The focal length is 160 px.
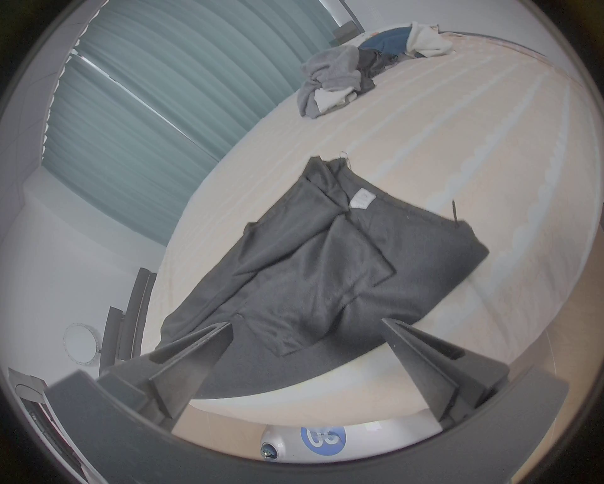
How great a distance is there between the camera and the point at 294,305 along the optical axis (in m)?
0.152

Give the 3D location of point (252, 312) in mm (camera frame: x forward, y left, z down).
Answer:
(182, 59, 84)

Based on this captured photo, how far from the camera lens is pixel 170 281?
522 millimetres

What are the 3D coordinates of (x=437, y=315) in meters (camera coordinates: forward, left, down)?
(0.090, -0.098, 0.053)

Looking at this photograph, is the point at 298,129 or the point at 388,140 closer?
the point at 388,140

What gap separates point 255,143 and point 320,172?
0.580m

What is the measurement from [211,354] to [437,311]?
0.481ft

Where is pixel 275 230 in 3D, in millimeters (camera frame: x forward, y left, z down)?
(235, 38, -17)

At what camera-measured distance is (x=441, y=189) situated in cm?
12.1

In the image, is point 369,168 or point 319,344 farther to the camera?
point 369,168

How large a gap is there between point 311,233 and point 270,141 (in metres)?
0.471

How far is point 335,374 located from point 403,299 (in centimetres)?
8.4

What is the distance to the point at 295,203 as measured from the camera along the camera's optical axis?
0.757ft

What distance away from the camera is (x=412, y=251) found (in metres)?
0.116

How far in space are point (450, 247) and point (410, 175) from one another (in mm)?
91

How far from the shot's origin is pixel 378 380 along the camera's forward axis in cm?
9.6

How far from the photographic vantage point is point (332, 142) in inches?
10.30

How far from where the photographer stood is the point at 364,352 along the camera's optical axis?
0.108m

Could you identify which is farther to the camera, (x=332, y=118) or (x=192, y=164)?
(x=192, y=164)

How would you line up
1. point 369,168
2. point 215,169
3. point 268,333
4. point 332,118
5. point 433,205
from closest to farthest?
point 433,205, point 268,333, point 369,168, point 332,118, point 215,169

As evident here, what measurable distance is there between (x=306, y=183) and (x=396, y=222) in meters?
0.122

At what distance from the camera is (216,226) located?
41.6 cm

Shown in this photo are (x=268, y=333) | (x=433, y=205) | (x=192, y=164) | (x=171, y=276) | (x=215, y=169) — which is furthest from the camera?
(x=192, y=164)
